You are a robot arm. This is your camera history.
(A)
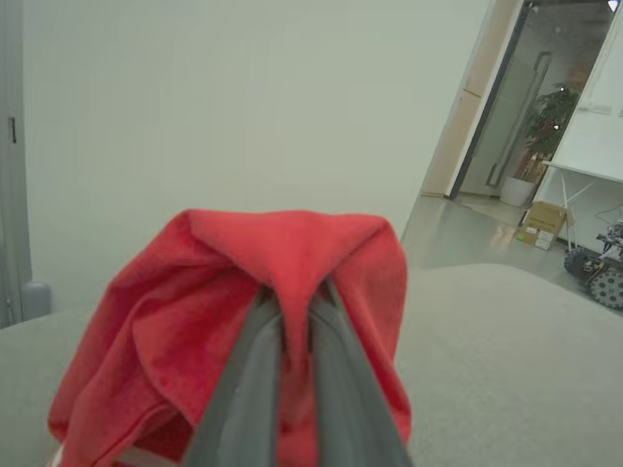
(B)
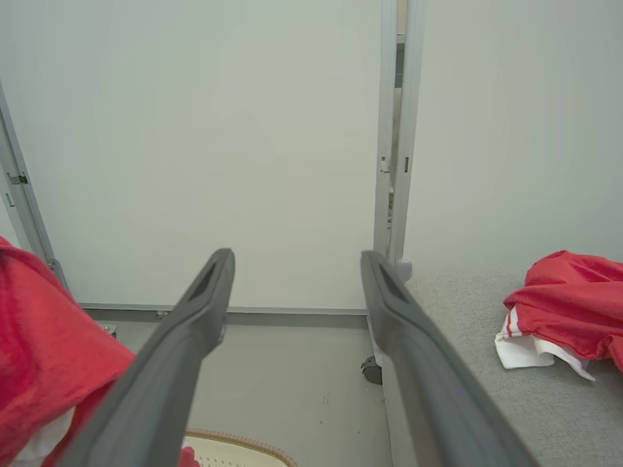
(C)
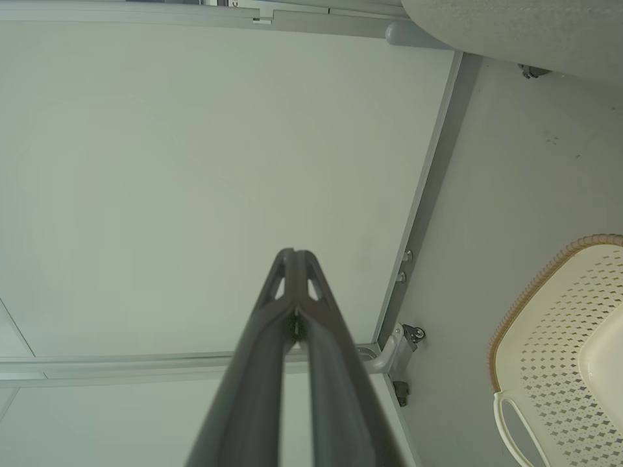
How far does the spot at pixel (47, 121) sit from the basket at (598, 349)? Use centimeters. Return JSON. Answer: {"result_cm": 106.5}
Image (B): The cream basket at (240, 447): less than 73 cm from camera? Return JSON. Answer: {"result": true}
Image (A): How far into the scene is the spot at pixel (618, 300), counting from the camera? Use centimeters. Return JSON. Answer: {"result_cm": 180.6}
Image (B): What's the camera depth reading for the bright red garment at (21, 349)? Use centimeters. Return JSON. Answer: {"result_cm": 15.1}
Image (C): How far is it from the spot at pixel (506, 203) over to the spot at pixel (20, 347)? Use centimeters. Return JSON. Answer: {"result_cm": 141.7}
